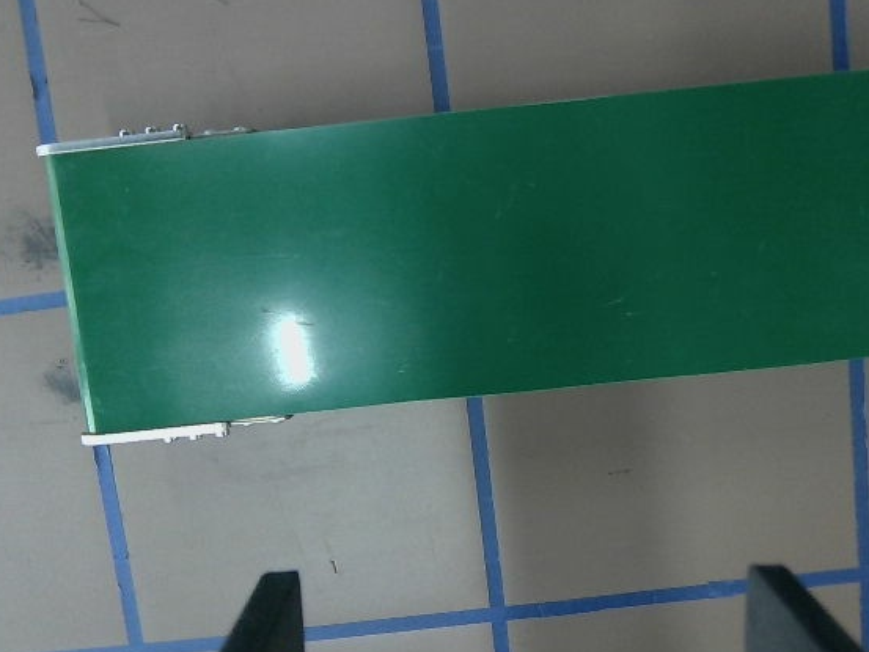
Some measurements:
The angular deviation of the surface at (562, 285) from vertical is 89 deg.
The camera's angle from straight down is 8 deg.
